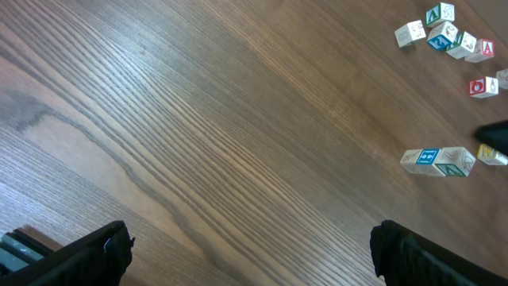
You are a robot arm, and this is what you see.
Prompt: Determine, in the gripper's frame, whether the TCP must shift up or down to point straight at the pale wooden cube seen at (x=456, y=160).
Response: down

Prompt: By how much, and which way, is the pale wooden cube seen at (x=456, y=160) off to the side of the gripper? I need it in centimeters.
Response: 27.3 cm to the right

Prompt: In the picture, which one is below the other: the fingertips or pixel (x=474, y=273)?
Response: pixel (x=474, y=273)

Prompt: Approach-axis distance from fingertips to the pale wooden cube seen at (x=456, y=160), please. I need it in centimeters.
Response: 23.0 cm

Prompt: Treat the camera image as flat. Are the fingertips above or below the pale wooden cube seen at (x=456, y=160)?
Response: below

